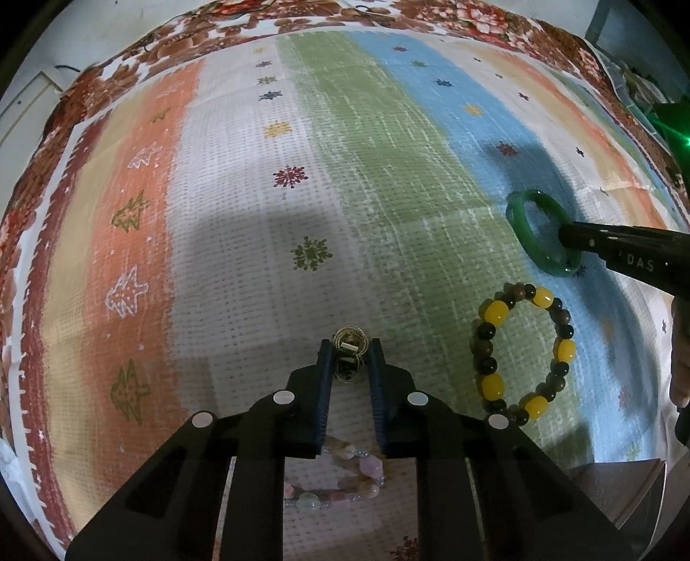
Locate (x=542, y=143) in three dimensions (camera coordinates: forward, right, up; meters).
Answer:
(0.197, 0.206, 0.151)

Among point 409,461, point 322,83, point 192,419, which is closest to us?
point 192,419

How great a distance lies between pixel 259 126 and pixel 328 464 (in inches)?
9.36

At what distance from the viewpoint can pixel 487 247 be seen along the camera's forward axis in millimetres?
148

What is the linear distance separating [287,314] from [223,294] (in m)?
0.039

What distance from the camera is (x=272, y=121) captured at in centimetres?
18.5

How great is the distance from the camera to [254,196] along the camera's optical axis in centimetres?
15.6

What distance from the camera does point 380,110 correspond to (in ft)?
0.638

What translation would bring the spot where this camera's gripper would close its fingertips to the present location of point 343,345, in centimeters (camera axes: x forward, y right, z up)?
(-1.1, -0.3, 0.7)

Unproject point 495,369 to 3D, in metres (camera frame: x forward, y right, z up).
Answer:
(0.116, 0.075, -0.043)

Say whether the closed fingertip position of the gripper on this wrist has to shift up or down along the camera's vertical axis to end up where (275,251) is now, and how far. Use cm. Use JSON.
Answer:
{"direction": "up", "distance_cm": 5.3}

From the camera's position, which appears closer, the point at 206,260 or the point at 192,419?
the point at 192,419

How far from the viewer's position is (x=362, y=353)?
0.119m

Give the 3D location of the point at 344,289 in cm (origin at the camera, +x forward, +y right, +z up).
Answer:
(13.6, -0.3, -0.2)

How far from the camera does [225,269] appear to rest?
13.8 centimetres

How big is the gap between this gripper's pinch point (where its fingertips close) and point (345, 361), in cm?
1.2

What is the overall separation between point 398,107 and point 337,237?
0.151 m

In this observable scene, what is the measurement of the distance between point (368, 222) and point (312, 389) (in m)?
0.101

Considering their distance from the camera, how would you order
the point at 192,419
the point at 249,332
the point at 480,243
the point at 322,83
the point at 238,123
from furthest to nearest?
the point at 322,83, the point at 238,123, the point at 480,243, the point at 249,332, the point at 192,419

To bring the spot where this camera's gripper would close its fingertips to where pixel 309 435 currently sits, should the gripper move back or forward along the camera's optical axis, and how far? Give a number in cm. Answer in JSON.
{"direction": "back", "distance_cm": 6.5}

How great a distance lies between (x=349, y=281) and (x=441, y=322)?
0.052 m

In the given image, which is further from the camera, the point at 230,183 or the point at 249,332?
the point at 230,183

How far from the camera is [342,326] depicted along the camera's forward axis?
0.129 metres

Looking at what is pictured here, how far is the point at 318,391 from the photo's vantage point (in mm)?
83

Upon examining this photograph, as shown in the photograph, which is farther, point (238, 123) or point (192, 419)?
point (238, 123)

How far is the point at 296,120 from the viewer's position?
0.609 ft

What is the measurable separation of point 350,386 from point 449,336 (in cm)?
5.6
